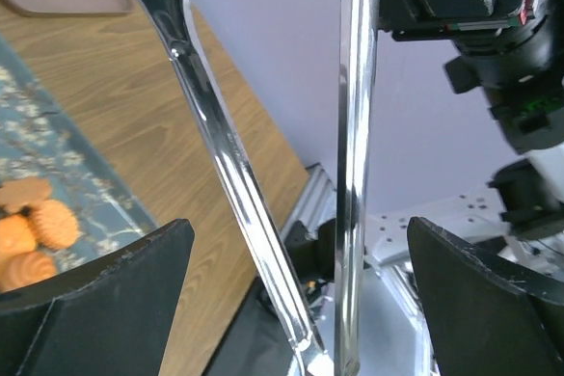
To bring the round orange cookie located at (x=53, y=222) and the gripper together by moving only the round orange cookie, which way should it go in the camera view: left or right?
Right
If I push the round orange cookie from its left side, will it move away from the centre or toward the centre of the photo?
Toward the centre
Which image half, right or left, should the arm drop a lid in so it shares a side with the part of the blue blossom-patterned tray located at (x=36, y=141)?
Left
